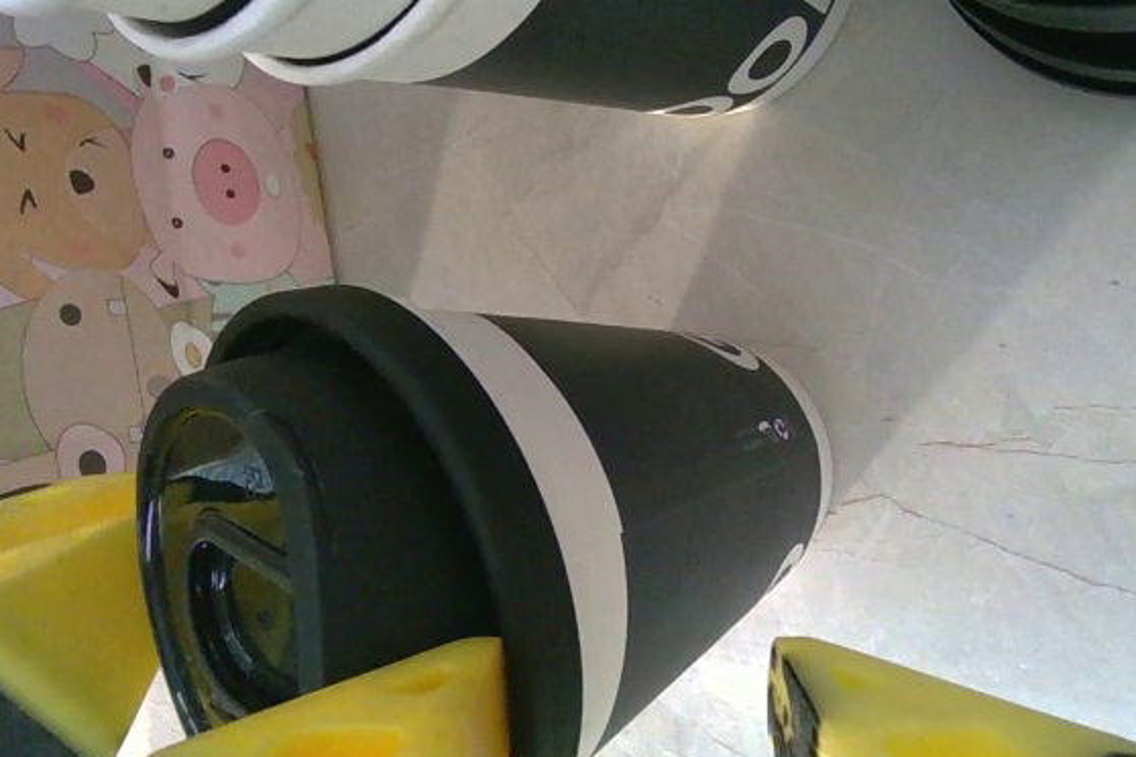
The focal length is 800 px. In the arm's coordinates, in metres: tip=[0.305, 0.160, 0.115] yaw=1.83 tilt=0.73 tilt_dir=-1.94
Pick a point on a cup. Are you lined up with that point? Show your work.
Cup: at (383, 481)
Going straight down, the gripper lands at: (916, 512)
Gap right in the picture ≈ -0.025 m
Gap up in the picture ≈ 0.023 m
Picture right, in the arm's axes = (cos(yaw), sin(yaw)) = (cos(1.83), sin(1.83)) = (-0.256, 0.967)
Picture up, in the arm's axes = (-sin(yaw), cos(yaw)) = (-0.967, -0.256)
Move = gap right · picture right + gap up · picture up = -0.025 · (-0.256, 0.967) + 0.023 · (-0.967, -0.256) = (-0.016, -0.030) m
New position = tip + move = (0.305, 0.160) + (-0.016, -0.030) = (0.289, 0.130) m
Length of the move = √((-0.016)² + (-0.030)²) = 0.034 m
Lined up (within 0.02 m)? 0.034 ≥ 0.02, so no
